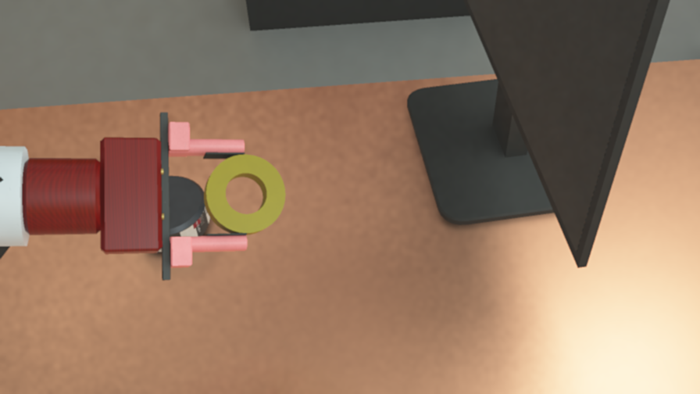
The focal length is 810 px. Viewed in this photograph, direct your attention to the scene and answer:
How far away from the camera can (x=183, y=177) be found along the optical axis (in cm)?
87.6

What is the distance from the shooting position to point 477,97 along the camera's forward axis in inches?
38.87

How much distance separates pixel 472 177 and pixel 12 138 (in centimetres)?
55.0

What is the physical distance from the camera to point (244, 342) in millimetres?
776

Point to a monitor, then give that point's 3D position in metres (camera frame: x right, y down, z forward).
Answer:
(554, 105), at (0.178, -0.080, 0.707)

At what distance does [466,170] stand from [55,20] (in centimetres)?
173.6

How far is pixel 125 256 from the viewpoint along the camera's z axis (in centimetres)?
85.0

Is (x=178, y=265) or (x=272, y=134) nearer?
(x=178, y=265)

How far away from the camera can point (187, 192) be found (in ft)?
2.825

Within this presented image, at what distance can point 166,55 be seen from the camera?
84.91 inches

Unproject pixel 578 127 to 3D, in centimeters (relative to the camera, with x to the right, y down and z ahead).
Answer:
(18.6, -5.7, 65.7)

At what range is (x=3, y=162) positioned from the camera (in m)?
0.560

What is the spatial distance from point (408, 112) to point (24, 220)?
20.65 inches

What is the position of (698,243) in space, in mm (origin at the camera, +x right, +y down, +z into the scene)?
(362, 48, 841)

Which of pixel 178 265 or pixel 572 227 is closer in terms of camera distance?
pixel 178 265

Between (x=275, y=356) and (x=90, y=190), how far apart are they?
271mm

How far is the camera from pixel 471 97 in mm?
988

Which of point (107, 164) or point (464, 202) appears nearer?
point (107, 164)
